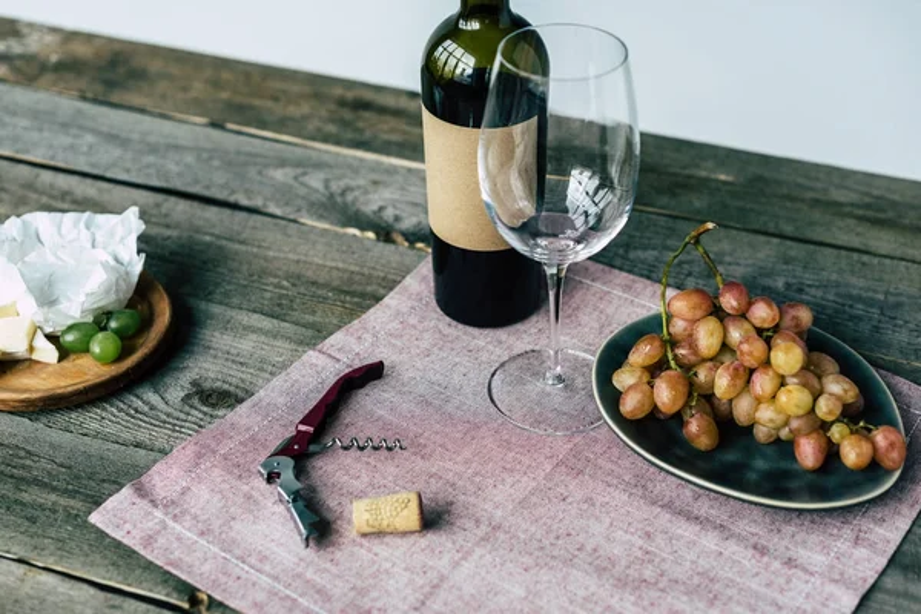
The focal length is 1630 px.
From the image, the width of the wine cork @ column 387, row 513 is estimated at two centimetres.
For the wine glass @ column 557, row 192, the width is eight centimetres.
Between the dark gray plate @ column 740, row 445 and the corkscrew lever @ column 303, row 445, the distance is twenty-four centimetres.
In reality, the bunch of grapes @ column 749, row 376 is nine centimetres wide.
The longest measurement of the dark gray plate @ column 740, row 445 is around seventeen centimetres.
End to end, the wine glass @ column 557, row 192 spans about twenty-two centimetres.
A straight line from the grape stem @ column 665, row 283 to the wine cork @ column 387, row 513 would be twenty centimetres long.
